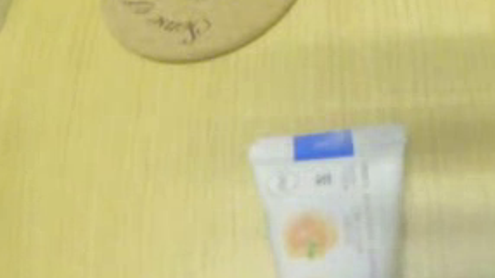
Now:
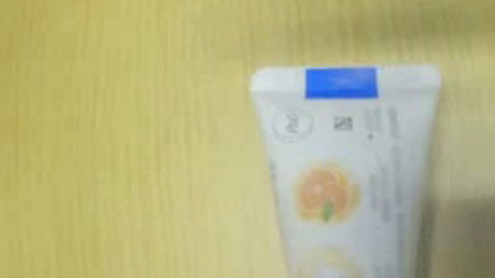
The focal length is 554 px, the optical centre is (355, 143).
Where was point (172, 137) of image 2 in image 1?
[220, 228]
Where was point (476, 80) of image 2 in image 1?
out of view
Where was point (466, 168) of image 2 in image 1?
[491, 266]
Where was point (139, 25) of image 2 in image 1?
[190, 120]
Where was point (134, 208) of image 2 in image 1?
out of view
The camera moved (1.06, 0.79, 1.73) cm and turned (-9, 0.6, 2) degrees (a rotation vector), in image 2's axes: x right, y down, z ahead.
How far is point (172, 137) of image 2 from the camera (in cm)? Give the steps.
In image 1: (220, 228)
Lens distortion: too large to triangulate
Depth: about 16.7 cm
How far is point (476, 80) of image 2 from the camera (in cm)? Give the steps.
In image 1: out of view, so can't triangulate
Depth: about 15.9 cm
